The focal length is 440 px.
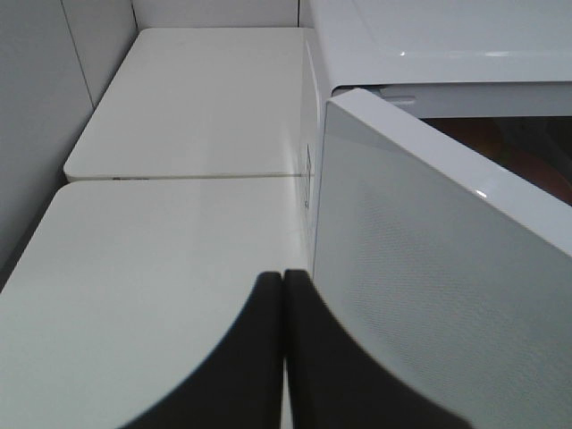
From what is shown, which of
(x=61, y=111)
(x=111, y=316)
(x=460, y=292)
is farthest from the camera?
(x=61, y=111)

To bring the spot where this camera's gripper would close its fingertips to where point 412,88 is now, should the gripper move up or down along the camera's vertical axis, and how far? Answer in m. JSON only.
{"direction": "up", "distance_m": 0.109}

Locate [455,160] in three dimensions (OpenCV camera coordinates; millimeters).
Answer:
(99, -20, 256)

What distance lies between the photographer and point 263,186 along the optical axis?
632 mm

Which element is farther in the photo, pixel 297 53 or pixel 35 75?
pixel 297 53

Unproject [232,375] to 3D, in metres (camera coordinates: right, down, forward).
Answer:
(-0.008, 0.029, 0.072)

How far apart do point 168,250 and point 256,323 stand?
469 millimetres

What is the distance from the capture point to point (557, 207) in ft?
0.741

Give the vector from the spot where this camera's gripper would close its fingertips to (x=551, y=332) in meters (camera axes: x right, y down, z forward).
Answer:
(0.138, 0.039, 0.108)

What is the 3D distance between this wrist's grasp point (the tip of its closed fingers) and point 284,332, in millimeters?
23

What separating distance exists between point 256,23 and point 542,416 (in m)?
1.007

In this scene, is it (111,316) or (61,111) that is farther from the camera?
(61,111)

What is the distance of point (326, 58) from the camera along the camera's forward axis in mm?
345

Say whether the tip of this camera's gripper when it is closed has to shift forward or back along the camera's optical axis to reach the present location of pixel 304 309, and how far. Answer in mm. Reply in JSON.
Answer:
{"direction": "back", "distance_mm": 26}

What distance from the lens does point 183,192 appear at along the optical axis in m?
0.621

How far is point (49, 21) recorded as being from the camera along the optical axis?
0.644 m

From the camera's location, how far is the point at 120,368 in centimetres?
42.2

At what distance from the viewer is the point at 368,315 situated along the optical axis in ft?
1.247

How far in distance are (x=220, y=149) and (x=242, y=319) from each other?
0.623m

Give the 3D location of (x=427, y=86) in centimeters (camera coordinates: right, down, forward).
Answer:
(10.3, -7.9, 32.0)

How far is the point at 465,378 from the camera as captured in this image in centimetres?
30.0

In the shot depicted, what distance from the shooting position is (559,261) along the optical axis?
0.212 m

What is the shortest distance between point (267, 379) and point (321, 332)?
0.72 inches

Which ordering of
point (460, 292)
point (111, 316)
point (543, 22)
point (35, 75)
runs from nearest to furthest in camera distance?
point (460, 292) < point (543, 22) < point (111, 316) < point (35, 75)

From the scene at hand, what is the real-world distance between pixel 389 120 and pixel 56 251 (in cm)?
43.8

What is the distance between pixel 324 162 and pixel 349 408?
0.292 m
